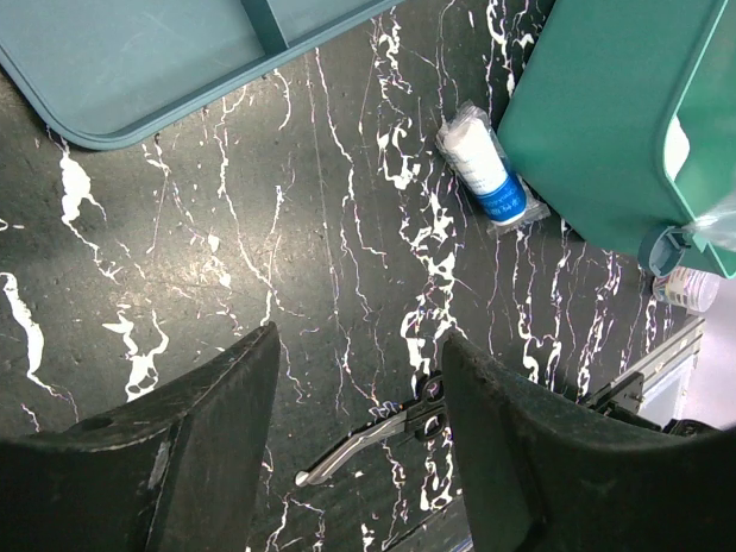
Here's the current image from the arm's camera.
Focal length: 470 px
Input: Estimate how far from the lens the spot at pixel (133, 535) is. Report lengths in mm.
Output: Its depth is about 62 mm.
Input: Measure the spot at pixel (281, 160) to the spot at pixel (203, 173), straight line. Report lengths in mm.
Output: I get 44 mm.
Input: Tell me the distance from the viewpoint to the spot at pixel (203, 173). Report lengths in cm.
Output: Roughly 23.6 cm.
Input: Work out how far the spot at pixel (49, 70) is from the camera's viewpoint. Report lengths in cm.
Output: It's 18.8 cm away.
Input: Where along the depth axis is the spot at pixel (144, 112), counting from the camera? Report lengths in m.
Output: I'd estimate 0.211 m.
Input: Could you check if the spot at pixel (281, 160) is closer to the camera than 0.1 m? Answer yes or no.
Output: no
